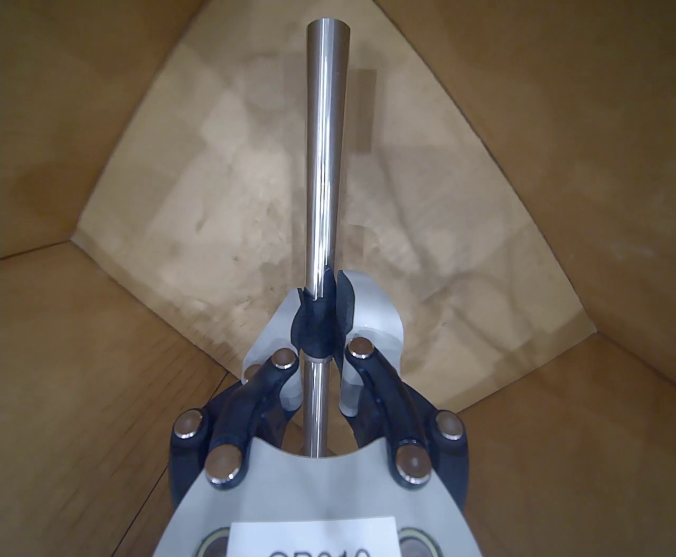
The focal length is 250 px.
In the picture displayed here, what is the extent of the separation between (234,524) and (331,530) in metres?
0.022

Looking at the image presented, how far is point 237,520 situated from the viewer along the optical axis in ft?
0.188

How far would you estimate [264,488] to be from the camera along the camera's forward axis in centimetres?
6.2

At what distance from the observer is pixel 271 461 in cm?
6.6

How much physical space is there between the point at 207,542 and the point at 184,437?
0.082ft

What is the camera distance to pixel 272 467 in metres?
0.065

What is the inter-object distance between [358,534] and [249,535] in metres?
0.024

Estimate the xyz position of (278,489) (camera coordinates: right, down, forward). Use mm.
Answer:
(-12, 51, 62)

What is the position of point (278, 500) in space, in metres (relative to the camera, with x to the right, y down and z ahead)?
(-0.012, 0.052, 0.060)

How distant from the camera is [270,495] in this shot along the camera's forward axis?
6.1 cm

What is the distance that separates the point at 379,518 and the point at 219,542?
3.7 cm

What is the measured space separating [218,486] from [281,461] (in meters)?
0.015

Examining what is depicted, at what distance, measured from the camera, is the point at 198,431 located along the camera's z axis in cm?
7.1

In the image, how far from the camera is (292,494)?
0.200ft

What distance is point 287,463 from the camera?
0.065m

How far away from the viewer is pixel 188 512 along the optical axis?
0.190ft

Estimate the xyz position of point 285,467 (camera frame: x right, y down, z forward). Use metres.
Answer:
(-0.011, 0.047, 0.065)
